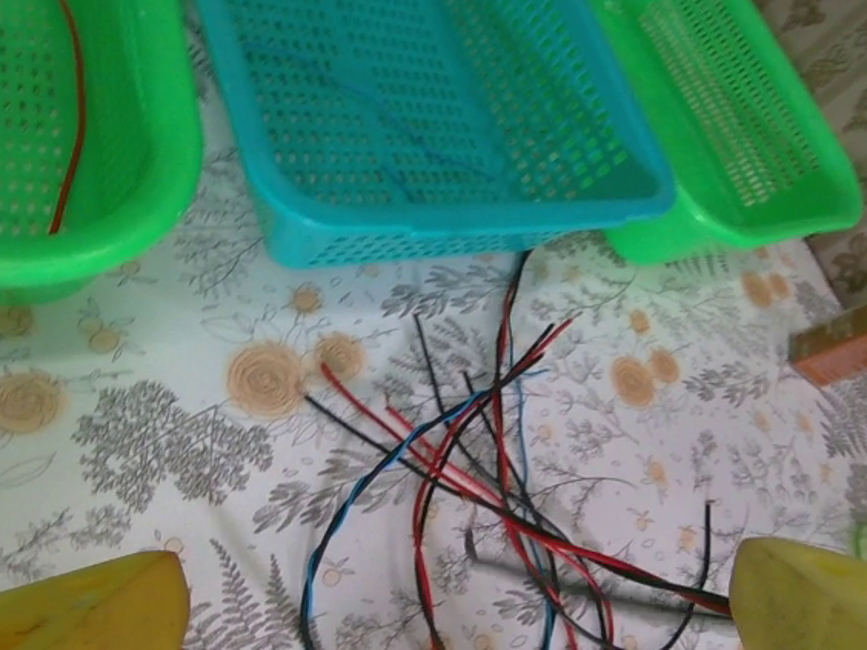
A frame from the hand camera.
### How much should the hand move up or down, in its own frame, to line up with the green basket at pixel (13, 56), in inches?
up: 3.1 in

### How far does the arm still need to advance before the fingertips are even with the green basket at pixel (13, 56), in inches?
10.9 in

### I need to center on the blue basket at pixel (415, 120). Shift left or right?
left

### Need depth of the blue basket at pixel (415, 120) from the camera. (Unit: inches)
17.0 in

